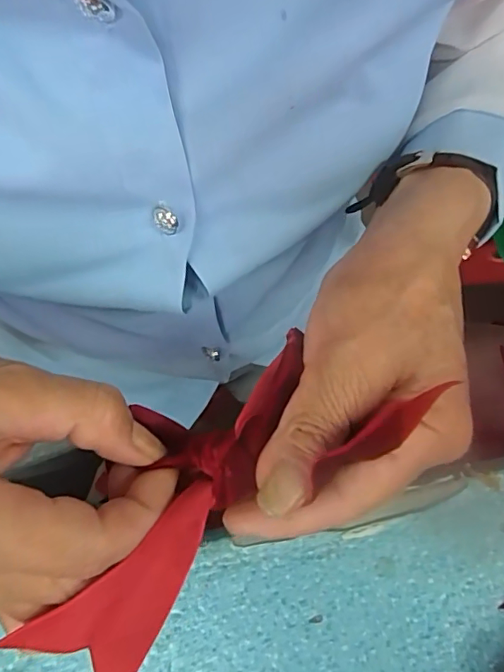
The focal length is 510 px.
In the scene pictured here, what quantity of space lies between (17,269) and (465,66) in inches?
8.63

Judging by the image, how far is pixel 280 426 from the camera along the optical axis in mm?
174

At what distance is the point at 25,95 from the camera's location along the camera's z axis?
0.162m

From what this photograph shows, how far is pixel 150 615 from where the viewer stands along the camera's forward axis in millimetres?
166

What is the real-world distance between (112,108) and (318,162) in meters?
0.083

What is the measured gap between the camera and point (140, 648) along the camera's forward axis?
0.167 m

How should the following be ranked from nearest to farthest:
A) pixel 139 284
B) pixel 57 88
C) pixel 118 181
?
pixel 57 88
pixel 118 181
pixel 139 284

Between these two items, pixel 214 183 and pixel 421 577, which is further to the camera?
pixel 421 577

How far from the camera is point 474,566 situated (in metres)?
0.234

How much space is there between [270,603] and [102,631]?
97 mm

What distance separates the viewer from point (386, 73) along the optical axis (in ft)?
0.623

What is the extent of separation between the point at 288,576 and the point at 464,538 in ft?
0.279

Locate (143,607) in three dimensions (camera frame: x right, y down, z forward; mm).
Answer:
(-35, 87, 164)

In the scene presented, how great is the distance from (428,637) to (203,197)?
216mm

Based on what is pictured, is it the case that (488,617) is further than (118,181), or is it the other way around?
(488,617)

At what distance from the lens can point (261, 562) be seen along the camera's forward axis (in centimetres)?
24.0

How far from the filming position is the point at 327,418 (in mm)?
166

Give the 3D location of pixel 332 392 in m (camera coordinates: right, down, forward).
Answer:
(0.026, 0.018, 0.166)

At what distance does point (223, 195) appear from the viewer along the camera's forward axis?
202mm

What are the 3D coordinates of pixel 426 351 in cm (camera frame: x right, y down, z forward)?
(5.7, 0.5, 16.6)

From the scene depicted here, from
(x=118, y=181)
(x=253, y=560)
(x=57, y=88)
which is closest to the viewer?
(x=57, y=88)

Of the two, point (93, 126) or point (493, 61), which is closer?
point (93, 126)

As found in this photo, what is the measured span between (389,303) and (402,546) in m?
0.133
